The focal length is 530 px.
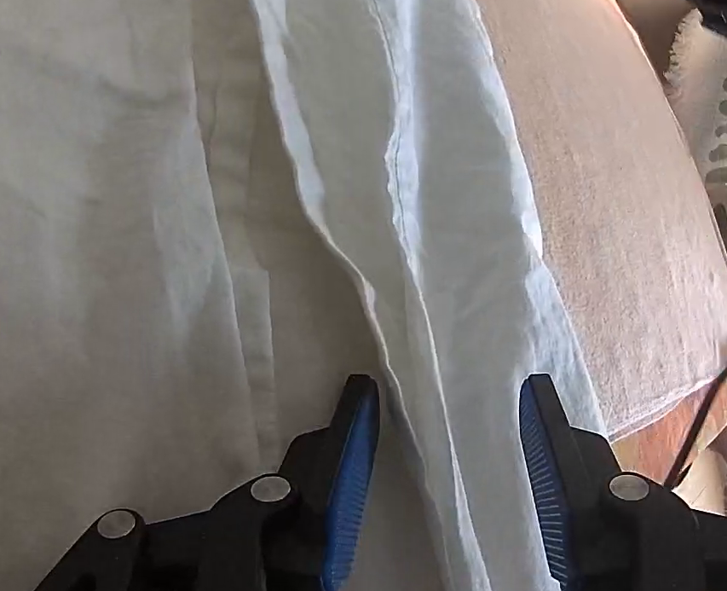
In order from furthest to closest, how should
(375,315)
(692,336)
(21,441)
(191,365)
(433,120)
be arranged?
(692,336) > (433,120) > (375,315) > (191,365) > (21,441)

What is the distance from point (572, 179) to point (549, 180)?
0.032 metres

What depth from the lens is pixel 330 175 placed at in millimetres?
129

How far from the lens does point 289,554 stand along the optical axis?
6.9cm

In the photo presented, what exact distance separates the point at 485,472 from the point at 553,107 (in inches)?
9.34

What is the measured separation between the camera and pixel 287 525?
75mm

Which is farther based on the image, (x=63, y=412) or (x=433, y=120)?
(x=433, y=120)

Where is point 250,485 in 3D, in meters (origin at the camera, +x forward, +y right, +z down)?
(0.080, -0.019, 0.031)

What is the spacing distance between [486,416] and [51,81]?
0.138 meters

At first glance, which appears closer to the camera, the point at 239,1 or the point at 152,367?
the point at 152,367

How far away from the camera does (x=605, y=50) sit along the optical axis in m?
0.452

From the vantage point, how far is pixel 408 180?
146 millimetres

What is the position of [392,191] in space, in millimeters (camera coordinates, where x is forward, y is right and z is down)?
(135, 7, -27)

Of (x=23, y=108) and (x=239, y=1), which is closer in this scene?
(x=23, y=108)

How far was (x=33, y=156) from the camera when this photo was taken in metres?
0.093

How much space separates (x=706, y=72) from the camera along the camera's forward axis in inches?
26.84

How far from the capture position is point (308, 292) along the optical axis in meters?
0.122

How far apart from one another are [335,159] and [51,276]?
0.075 meters

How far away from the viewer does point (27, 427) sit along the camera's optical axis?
8.1 centimetres

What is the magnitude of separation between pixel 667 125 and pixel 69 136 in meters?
0.676

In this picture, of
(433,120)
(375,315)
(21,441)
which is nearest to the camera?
(21,441)

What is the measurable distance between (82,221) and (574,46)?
1.331 ft

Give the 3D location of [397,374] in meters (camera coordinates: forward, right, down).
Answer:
(0.123, 0.008, 0.019)
